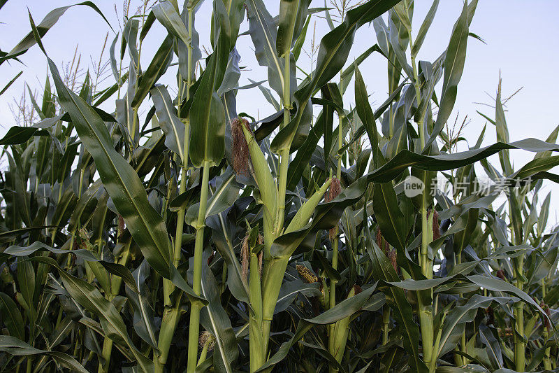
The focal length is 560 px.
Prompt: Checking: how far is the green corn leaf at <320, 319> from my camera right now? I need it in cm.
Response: 132.9 centimetres

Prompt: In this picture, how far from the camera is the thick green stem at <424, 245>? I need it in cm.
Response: 157.4 centimetres

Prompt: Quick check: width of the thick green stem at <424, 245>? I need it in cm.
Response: 2.4 centimetres

